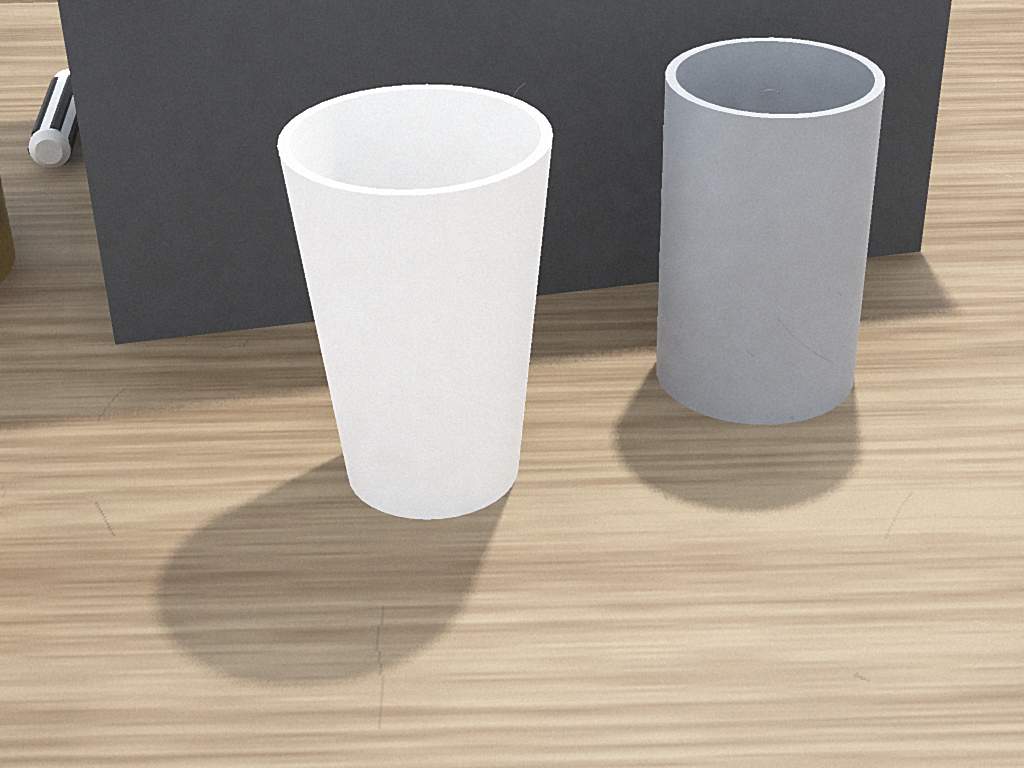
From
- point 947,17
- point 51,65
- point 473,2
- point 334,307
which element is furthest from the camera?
point 51,65

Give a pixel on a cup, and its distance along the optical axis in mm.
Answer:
(422, 283), 439 mm

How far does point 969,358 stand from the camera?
56.3 centimetres

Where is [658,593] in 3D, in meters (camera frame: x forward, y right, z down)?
(0.459, 0.041, 0.058)

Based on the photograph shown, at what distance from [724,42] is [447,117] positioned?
0.10 meters

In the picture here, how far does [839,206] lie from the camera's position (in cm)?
49.5

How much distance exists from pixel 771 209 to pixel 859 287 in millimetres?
51

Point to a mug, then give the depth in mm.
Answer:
[765, 226], 494 mm

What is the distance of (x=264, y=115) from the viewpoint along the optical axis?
0.55 m

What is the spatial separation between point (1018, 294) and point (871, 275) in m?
0.05

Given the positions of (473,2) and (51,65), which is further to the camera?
(51,65)

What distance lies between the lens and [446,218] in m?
0.43

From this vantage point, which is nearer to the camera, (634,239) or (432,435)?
(432,435)

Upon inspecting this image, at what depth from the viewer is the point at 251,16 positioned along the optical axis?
0.53 metres

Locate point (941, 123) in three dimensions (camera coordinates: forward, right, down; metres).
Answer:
(0.733, 0.190, -0.115)

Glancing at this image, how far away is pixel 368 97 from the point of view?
1.579 ft

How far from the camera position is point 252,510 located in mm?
496

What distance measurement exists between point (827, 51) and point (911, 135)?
0.09 metres

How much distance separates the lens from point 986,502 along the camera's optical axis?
493 millimetres
